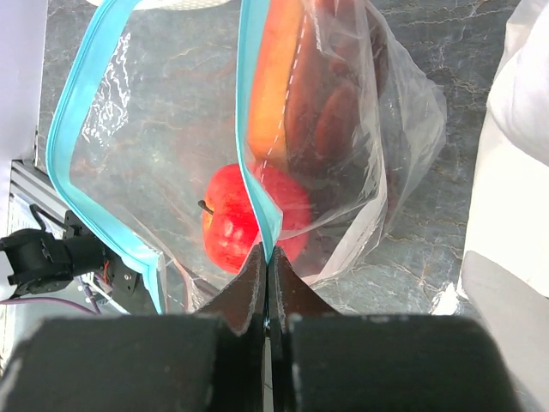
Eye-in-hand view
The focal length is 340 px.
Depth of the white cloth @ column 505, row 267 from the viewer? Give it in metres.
roughly 0.278m
